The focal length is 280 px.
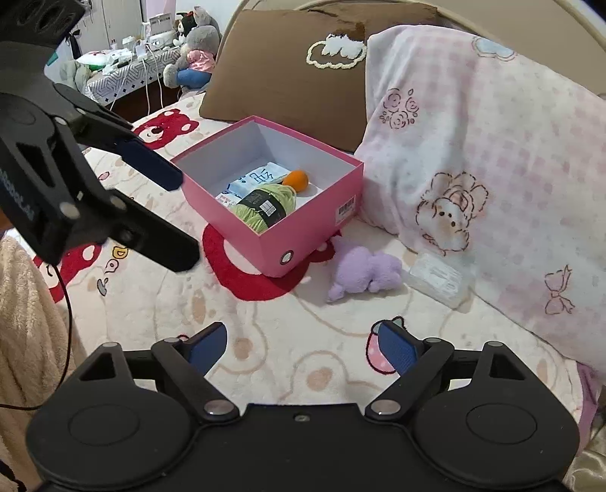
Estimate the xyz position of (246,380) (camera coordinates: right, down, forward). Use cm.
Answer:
(-6.8, 14.7, 32.7)

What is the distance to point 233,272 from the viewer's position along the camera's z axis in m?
0.425

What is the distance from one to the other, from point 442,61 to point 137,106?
1357 millimetres

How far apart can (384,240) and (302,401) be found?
0.923 feet

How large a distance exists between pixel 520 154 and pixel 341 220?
0.301 m

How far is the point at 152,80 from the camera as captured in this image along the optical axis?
1019 mm

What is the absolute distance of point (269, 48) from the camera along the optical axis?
0.548 m

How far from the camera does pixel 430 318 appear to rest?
0.361m

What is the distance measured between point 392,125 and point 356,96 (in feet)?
0.384

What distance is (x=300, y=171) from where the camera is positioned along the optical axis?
503 millimetres

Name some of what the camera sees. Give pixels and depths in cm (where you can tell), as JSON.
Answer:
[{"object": "clear plastic packet", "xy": [436, 280]}, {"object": "purple plush toy", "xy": [366, 273], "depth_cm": 38.1}, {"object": "orange ball", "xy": [296, 180]}, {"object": "pink checked pillow", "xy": [492, 170], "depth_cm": 31.2}, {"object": "pink box", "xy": [303, 235], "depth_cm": 39.1}, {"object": "brown pillow", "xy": [288, 72], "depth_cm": 53.3}]

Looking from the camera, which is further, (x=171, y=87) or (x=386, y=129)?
(x=171, y=87)

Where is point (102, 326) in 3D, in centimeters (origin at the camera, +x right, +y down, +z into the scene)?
(-32.0, 10.2, 36.5)

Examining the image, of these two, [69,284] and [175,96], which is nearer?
[69,284]

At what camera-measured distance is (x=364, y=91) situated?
44.2 centimetres

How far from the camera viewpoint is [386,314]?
373 millimetres

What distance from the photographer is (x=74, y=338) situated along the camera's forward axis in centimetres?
34.9

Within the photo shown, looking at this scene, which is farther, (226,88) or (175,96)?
(175,96)
